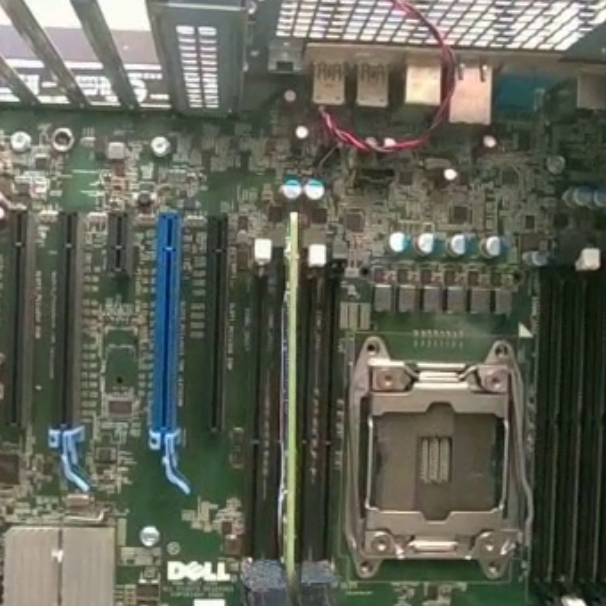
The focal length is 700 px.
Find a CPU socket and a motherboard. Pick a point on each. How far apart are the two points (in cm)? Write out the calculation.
CPU socket: at (435, 487), depth ≈ 29.9 cm
Motherboard: at (205, 348), depth ≈ 29.4 cm
Offset in the image plane ≈ 11.4 cm
Depth offset = 29.9 − 29.4 = 0.5 cm
Total distance = √(offset in the image plane² + depth offset²) = √(11.4² + 0.5²) = 11.4 cm
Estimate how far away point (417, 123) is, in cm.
29.6
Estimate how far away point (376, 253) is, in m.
0.30
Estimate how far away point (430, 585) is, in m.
0.30
